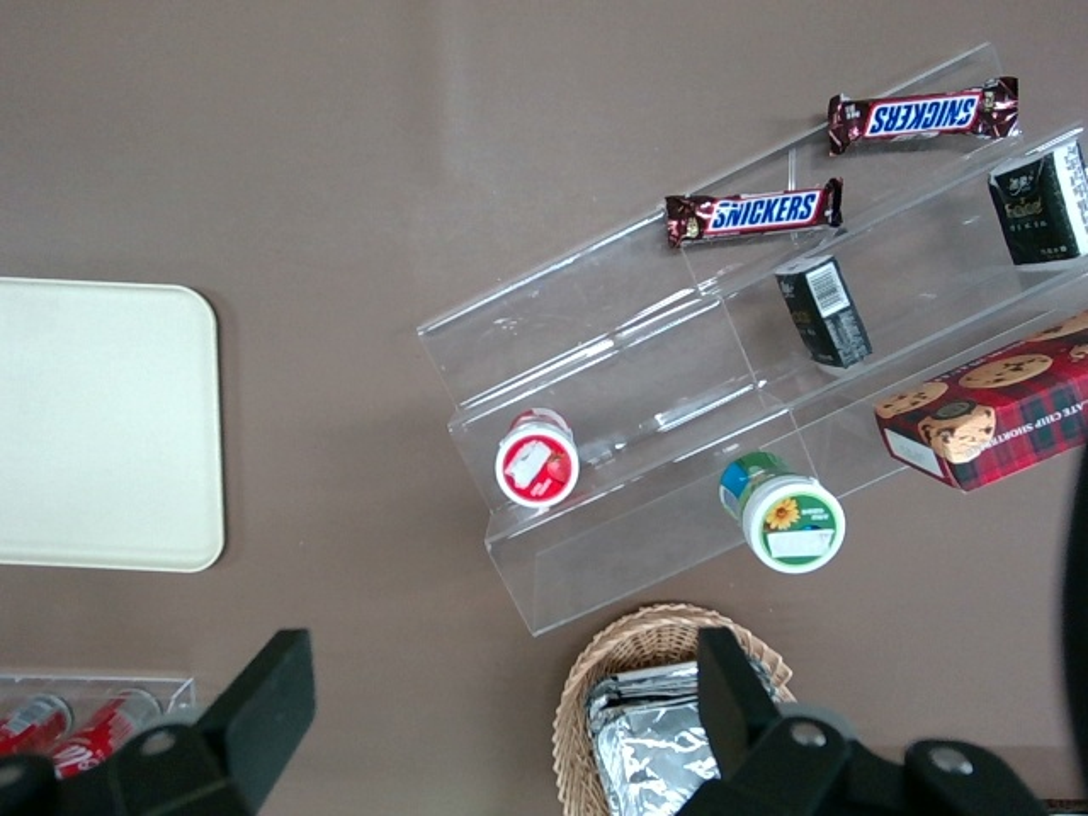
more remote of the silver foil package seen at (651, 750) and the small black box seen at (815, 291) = The silver foil package.
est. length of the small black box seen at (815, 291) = 0.078 m.
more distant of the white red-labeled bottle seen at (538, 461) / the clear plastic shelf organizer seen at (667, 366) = The clear plastic shelf organizer.
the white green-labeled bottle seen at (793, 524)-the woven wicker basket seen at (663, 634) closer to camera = The white green-labeled bottle.
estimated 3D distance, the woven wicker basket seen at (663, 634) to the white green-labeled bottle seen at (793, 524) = 0.277 m.
